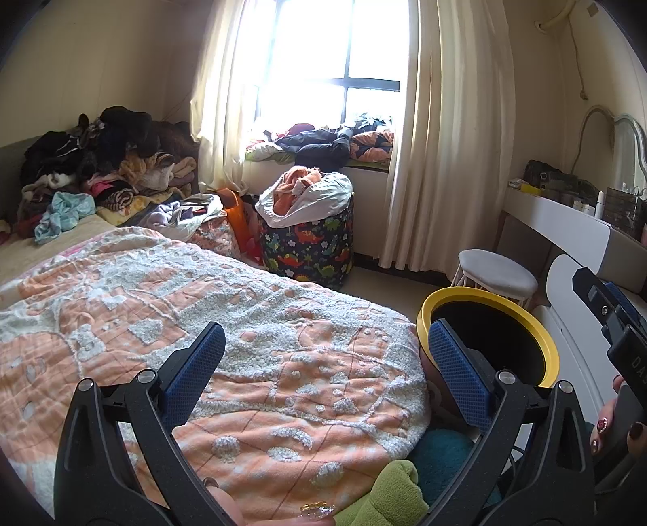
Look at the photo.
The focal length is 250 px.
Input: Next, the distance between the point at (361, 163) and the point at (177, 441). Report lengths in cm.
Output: 151.5 centimeters
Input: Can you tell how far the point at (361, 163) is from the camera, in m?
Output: 1.422 meters
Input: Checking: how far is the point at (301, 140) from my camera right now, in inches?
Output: 60.3 inches
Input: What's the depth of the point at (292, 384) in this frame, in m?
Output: 0.246 meters
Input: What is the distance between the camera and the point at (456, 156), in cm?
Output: 112.4 centimeters
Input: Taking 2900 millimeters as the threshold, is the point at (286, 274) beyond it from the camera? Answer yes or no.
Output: No
